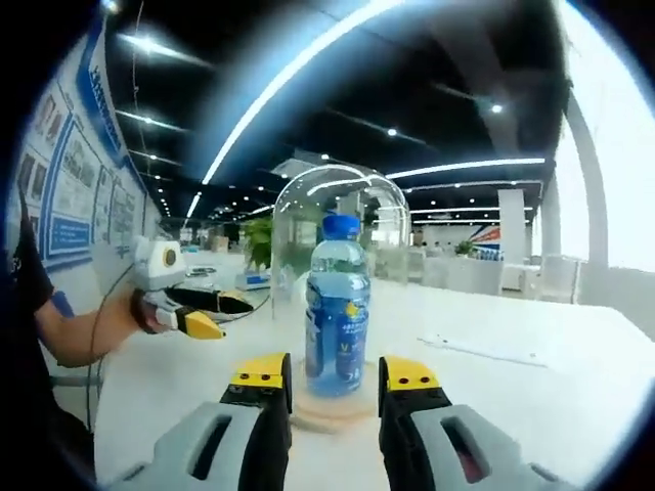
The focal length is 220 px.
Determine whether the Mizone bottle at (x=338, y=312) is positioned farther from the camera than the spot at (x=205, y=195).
no
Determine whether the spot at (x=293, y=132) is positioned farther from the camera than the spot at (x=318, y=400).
yes
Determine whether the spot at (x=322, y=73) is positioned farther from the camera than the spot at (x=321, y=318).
yes
